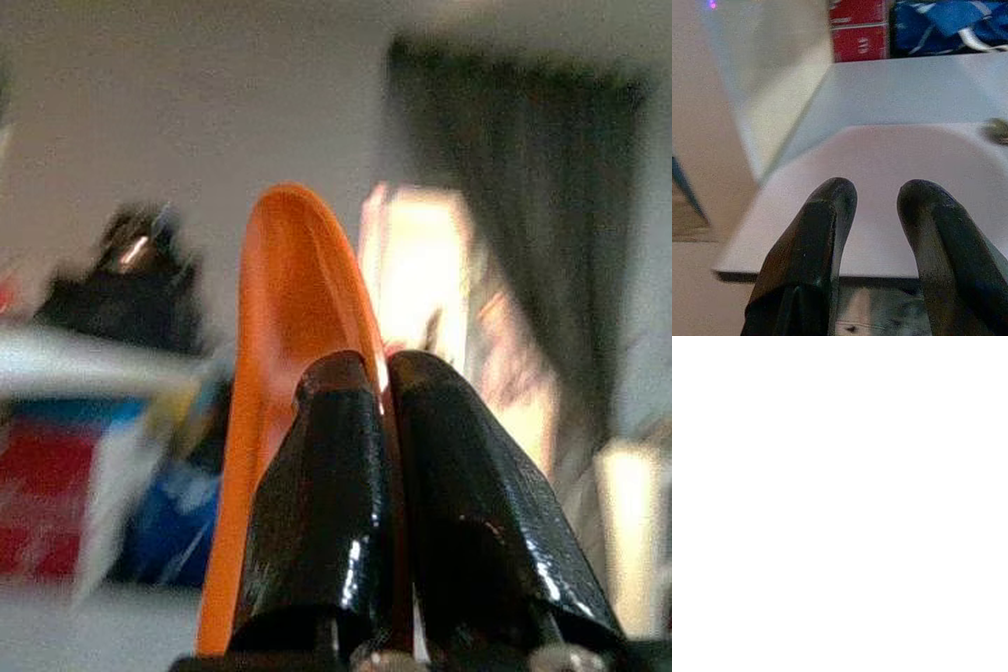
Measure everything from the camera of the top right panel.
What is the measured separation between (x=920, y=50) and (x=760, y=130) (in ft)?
2.27

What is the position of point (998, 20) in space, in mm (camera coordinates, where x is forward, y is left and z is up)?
(846, -491, 457)

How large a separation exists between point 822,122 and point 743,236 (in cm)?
25.7

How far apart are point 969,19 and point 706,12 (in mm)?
801

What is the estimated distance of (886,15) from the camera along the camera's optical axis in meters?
0.80

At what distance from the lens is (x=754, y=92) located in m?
0.37

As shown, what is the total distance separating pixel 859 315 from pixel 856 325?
2.1cm

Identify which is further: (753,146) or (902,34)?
(902,34)

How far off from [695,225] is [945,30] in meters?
0.82

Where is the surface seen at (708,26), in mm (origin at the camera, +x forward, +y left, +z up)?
(283, 130, 140)

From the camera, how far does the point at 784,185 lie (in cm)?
33.3

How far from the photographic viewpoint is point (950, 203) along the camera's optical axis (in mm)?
74

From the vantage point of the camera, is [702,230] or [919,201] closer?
[919,201]

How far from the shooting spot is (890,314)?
0.65 metres

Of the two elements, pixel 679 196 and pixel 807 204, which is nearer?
pixel 807 204

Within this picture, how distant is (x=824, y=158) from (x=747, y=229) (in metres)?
0.14

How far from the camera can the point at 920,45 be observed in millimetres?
871

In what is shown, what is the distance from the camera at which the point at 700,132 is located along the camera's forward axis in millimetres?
334

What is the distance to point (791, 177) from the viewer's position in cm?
34.5

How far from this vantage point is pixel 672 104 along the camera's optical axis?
1.048 ft

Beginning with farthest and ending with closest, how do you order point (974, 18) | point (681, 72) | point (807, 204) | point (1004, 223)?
point (974, 18), point (681, 72), point (1004, 223), point (807, 204)

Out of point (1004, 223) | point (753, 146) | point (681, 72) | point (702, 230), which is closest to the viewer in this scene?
point (1004, 223)

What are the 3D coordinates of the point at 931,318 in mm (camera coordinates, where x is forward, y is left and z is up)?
(76, -25, -41)
